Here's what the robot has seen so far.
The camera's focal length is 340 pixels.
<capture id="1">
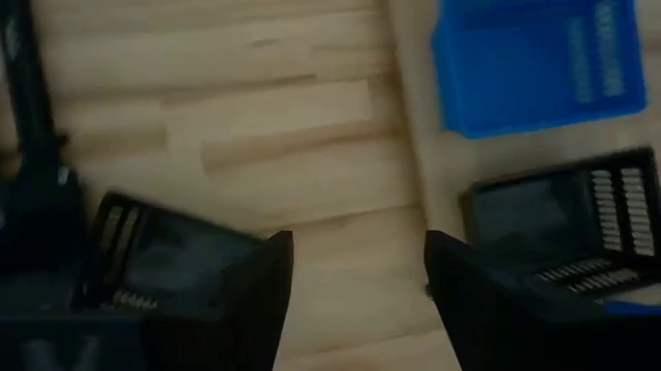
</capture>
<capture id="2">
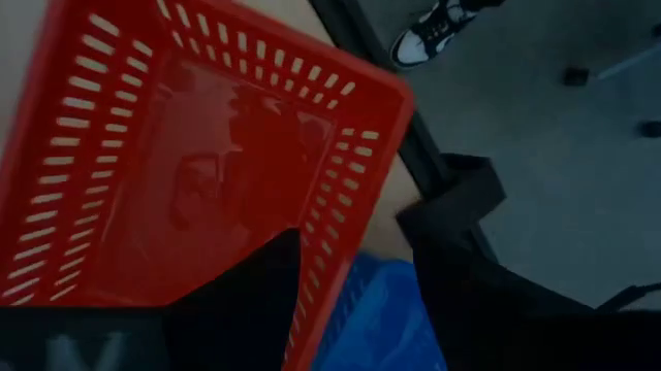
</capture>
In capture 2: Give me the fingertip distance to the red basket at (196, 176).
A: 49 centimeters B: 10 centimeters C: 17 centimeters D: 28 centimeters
B

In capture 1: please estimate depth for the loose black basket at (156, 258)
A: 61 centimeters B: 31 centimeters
B

